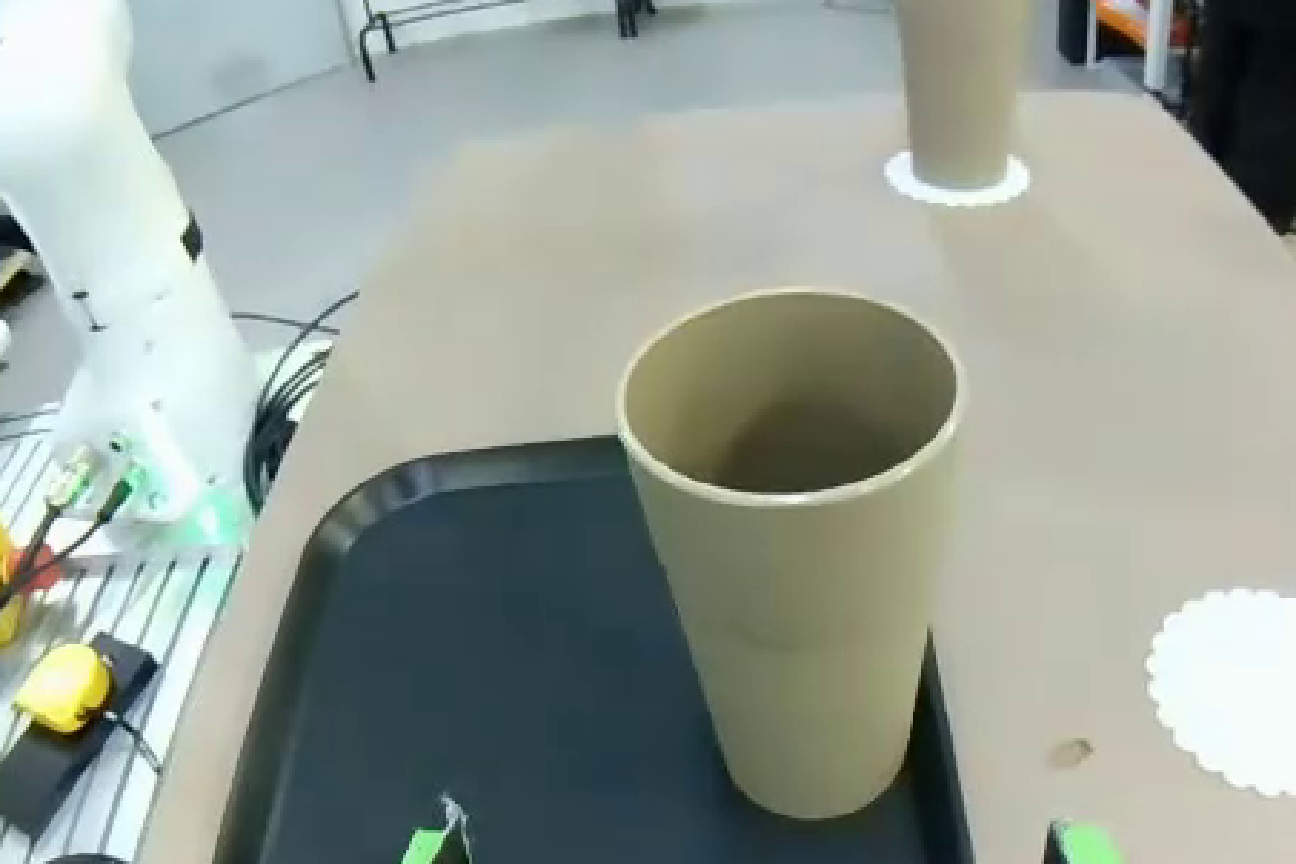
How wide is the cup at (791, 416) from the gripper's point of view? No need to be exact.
About 0.07 m.

